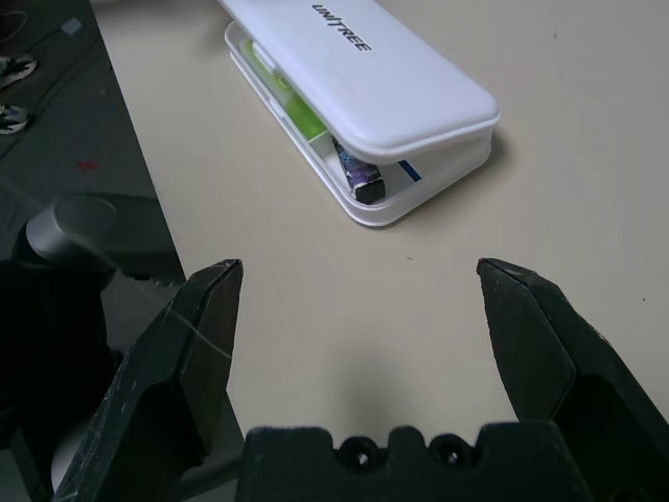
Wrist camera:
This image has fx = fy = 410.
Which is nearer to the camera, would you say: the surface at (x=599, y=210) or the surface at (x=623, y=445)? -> Pretty sure it's the surface at (x=623, y=445).
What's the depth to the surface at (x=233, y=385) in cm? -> The surface at (x=233, y=385) sits about 18.1 cm away.
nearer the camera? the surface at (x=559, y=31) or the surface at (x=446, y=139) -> That's the surface at (x=446, y=139).
